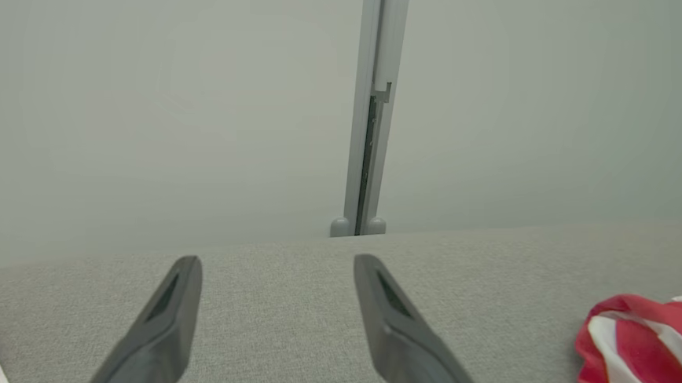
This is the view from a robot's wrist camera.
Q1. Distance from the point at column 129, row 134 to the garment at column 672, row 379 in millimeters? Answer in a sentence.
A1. The direct distance between the garment at column 672, row 379 and the point at column 129, row 134 works out to 725 mm.

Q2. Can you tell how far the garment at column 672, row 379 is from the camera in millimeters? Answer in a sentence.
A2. The distance from the camera to the garment at column 672, row 379 comes out to 223 mm.

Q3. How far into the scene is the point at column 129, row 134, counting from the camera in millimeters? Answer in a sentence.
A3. As far as I can tell, the point at column 129, row 134 is 641 mm from the camera.

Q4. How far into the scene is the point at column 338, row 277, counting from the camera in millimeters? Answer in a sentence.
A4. The point at column 338, row 277 sits 373 mm from the camera.

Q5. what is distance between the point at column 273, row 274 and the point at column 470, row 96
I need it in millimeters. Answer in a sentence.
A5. A string stretched from the point at column 273, row 274 to the point at column 470, row 96 would measure 573 mm.

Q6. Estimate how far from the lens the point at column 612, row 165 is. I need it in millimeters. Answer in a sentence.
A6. The point at column 612, row 165 is at a depth of 929 mm.

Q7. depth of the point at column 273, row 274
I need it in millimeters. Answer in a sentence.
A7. The picture puts the point at column 273, row 274 at a depth of 372 mm.

